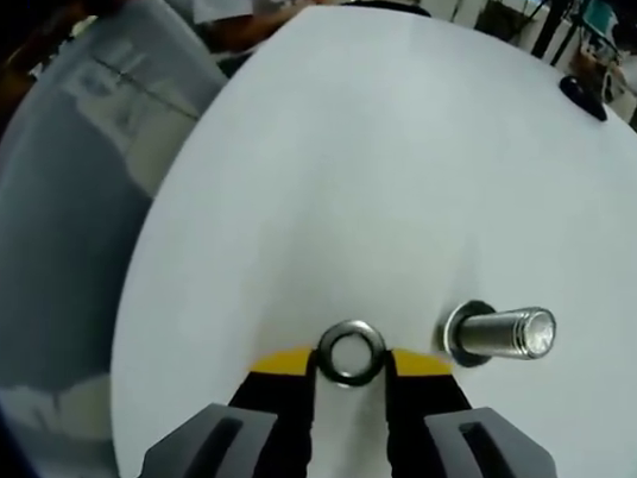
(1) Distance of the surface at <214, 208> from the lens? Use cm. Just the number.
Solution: 16.1
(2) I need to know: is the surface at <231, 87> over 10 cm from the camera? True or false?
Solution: true
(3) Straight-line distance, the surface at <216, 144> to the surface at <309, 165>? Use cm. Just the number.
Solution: 8.4
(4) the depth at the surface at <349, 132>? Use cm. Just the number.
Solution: 17.0
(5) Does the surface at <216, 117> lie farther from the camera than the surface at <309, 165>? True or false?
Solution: true
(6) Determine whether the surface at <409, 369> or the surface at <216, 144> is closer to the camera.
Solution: surface at <409, 369>
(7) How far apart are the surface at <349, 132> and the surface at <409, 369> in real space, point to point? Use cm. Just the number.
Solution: 15.5
